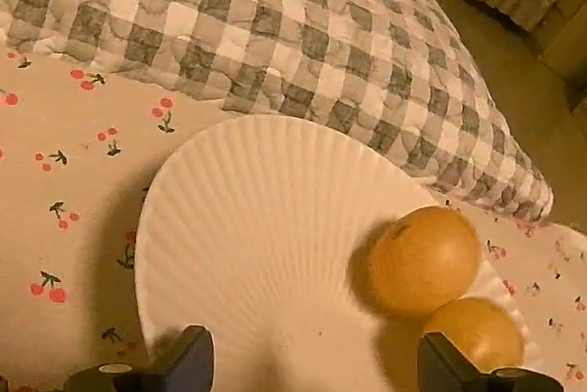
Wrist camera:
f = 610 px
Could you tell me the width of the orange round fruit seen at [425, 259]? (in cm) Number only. 5.1
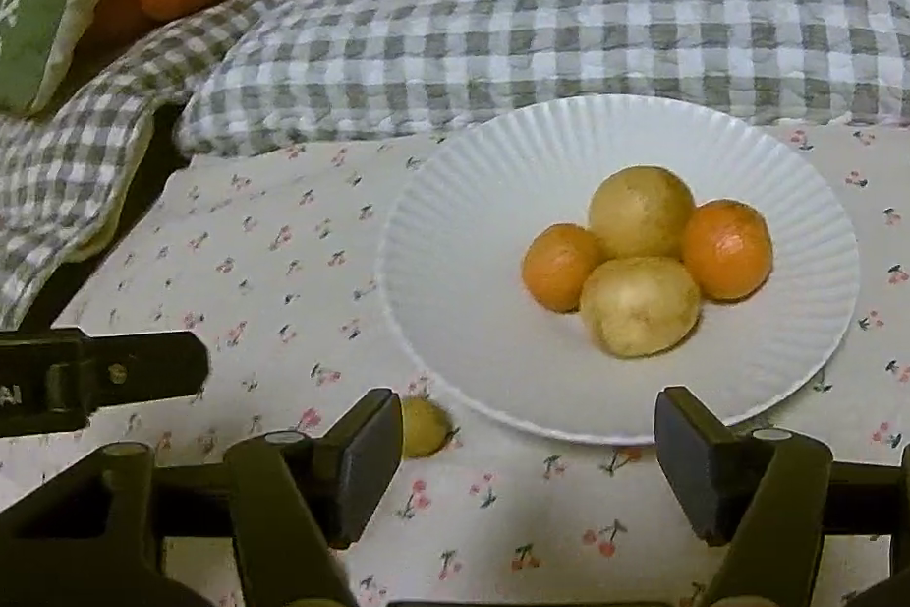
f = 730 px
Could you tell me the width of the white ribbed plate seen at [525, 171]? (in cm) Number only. 21.8
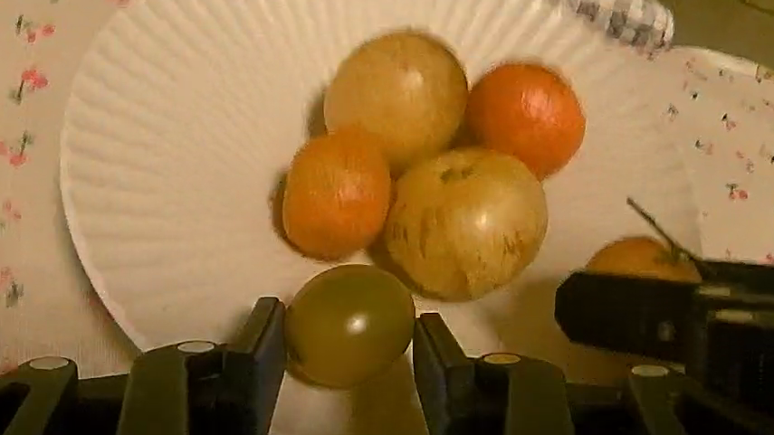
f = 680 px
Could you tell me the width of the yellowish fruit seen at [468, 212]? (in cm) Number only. 4.8
